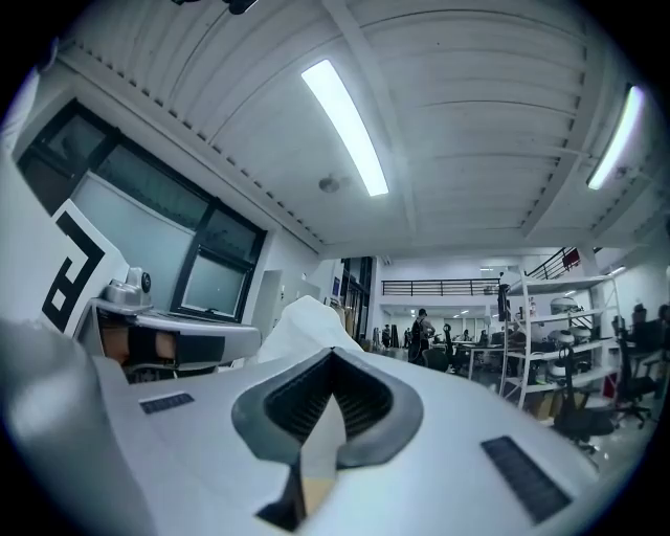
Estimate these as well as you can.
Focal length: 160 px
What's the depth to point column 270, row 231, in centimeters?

approximately 240.2 centimeters

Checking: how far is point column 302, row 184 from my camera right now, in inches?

approximately 72.3 inches

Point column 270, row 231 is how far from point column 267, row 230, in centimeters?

approximately 10.7 centimeters

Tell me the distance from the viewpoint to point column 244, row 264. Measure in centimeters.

approximately 213.4 centimeters

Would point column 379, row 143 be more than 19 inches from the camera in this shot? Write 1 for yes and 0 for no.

1

